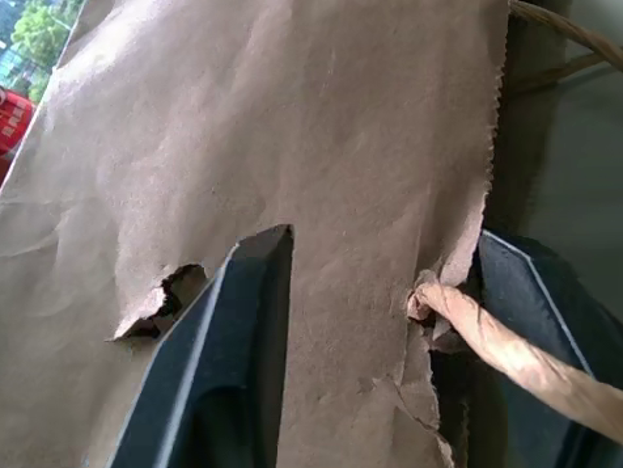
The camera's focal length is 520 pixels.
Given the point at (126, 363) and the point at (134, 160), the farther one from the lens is the point at (134, 160).
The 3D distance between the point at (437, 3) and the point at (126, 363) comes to 126 millimetres.
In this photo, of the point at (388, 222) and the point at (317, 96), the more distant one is the point at (317, 96).
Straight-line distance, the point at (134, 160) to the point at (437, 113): 101 millimetres.
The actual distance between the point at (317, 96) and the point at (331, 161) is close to 21 millimetres.
